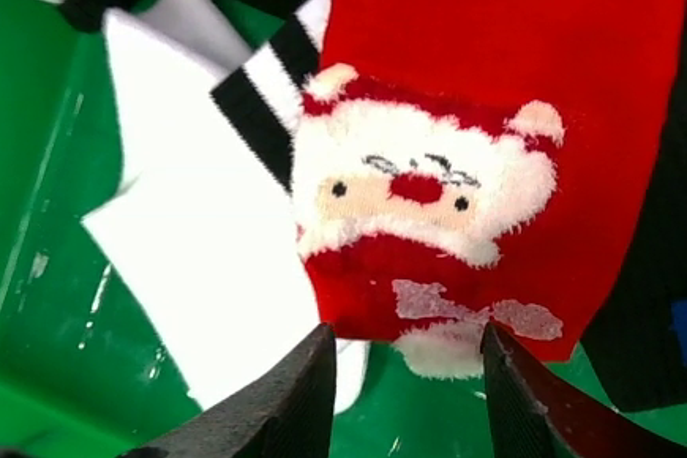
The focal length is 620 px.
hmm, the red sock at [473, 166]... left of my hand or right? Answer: right
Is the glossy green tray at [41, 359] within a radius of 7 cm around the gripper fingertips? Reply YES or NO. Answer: NO
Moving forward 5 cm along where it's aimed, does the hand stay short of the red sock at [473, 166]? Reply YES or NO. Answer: NO
